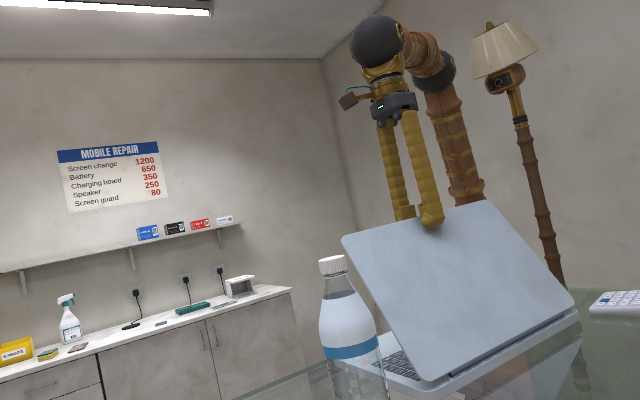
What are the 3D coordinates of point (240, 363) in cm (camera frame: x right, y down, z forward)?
(-46.1, 94.7, 244.4)

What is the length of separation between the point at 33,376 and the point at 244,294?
1.176m

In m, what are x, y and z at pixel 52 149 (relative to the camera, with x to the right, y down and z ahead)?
(-1.664, -0.314, 2.624)

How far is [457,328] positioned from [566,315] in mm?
223

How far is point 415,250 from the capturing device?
672 millimetres

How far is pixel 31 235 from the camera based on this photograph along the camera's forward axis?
2.512 metres

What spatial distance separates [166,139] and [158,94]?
0.327m

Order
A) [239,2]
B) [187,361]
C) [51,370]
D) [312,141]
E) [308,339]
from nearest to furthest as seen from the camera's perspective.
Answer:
[51,370] → [187,361] → [239,2] → [308,339] → [312,141]

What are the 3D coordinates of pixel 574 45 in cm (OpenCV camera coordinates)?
(116.4, -70.7, 192.9)

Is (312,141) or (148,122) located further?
(312,141)

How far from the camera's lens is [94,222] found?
2682 mm

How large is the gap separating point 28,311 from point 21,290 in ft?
0.423

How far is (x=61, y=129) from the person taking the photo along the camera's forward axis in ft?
8.736

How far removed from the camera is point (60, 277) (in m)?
2.555

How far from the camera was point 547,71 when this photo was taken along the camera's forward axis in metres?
2.053

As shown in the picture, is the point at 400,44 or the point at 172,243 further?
the point at 172,243

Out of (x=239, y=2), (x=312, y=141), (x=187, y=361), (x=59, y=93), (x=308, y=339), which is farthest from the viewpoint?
(x=312, y=141)

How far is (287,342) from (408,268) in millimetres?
2131

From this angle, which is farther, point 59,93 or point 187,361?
point 59,93

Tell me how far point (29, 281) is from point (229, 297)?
3.813ft

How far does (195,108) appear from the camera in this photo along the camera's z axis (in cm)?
309.9

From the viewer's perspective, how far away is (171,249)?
2885 millimetres

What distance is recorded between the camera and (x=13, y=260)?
2.454 metres
